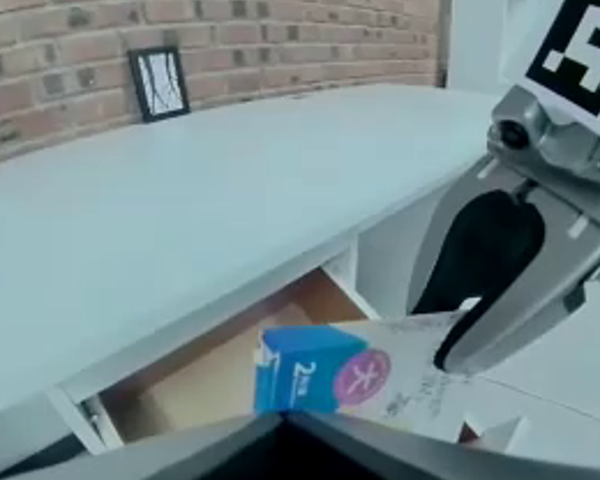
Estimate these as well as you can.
Question: How much farther from the camera is the spot at column 72, row 287 than the spot at column 1, row 338, in centimetres? Leave out the unit.
Answer: 4.1

Question: Distance of the brown drawer located at column 208, row 384 from the lens, in centimetres? Leave out the unit.
Answer: 38.6

Question: What's the spatial distance between the spot at column 1, row 338 and the brown drawer located at column 208, row 384, in centimetres? Leave out the unit.
Answer: 27.4

Question: Tell me if the spot at column 589, row 266 is nearer to the camera than 8 centimetres. Answer yes or no.
Answer: no

Question: Pick the nearer of the spot at column 349, row 252 and the spot at column 407, row 354.
Answer: spot at column 407, row 354

Question: If you stretched a string from the spot at column 589, row 266 straight to the spot at column 312, row 381, how long would it be, in centimetres? Leave out the unit.
Answer: 13.1

Question: Can you measure the spot at column 72, row 287 to the spot at column 407, row 354, in centimetres? Leave out the unit.
Answer: 19.5

Question: What's the depth to the spot at column 536, row 132, in centimetres? Leave out the unit.
Answer: 15.0

